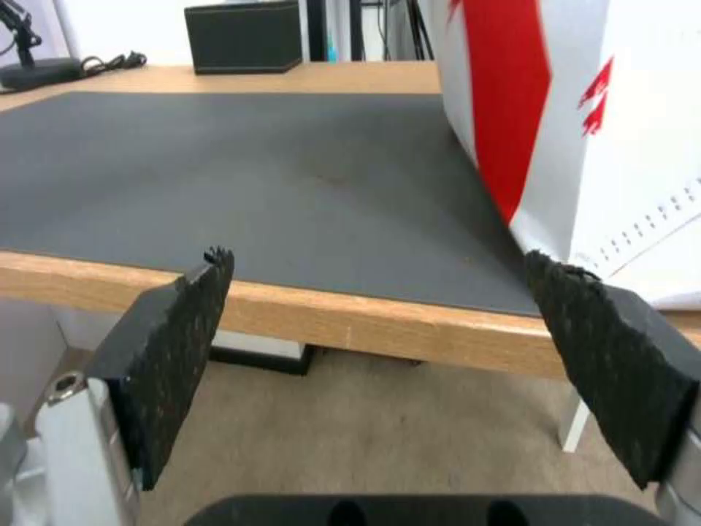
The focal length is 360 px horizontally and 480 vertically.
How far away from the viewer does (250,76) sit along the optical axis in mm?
714

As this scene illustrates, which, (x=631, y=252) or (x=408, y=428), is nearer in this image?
(x=631, y=252)

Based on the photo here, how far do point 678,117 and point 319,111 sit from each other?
434 mm

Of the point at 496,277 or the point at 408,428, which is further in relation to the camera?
the point at 408,428

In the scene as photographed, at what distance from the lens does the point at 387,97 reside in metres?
0.564

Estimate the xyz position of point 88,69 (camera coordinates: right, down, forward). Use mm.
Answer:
(-591, -327, 791)

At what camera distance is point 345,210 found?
1.009 feet

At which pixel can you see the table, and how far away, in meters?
[328,314], 0.214 meters

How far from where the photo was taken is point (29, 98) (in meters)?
0.677

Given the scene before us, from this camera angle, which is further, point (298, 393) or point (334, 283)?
point (298, 393)

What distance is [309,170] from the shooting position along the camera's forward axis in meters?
0.374

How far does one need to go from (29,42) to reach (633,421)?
1.073 meters

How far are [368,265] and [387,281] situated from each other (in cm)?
2.0

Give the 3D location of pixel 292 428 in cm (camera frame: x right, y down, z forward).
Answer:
(-18.5, 38.4, 110.3)

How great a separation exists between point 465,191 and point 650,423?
0.260 m

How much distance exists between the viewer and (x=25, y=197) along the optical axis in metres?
0.361

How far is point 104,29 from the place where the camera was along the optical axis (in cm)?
89.0

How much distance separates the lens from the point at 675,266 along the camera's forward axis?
0.174 meters
